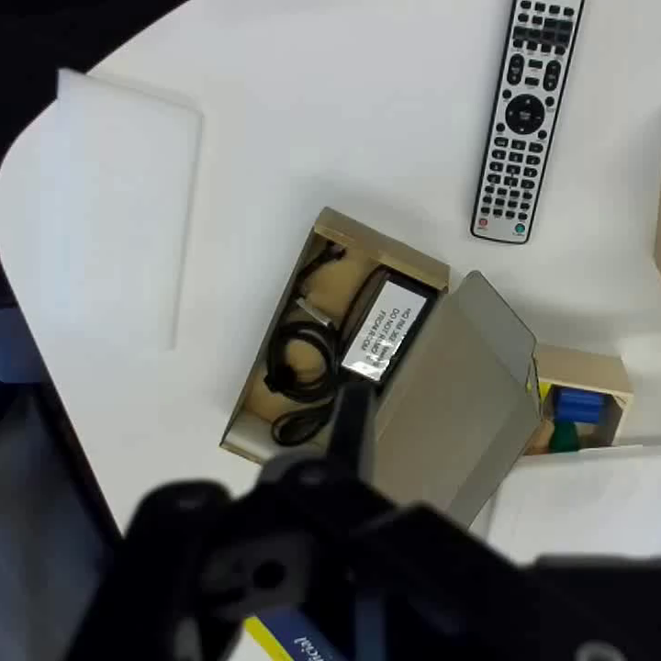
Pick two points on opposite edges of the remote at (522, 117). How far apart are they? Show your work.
Physical size ≈ 4.8 cm
Endpoints: (493, 111), (554, 124)
Size in pixels = √((554 − 493)² + (124 − 111)²) = 62 px
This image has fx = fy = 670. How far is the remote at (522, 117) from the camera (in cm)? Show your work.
Depth = focal length × physical size / size in pixels = 670 × 4.8 / 62 = 51.9 cm
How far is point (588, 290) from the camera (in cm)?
60.4
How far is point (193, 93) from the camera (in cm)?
55.2
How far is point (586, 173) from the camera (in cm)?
55.6
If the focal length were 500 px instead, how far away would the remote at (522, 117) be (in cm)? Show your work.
Depth = focal length × physical size / size in pixels = 500 × 4.8 / 62 = 38.7 cm
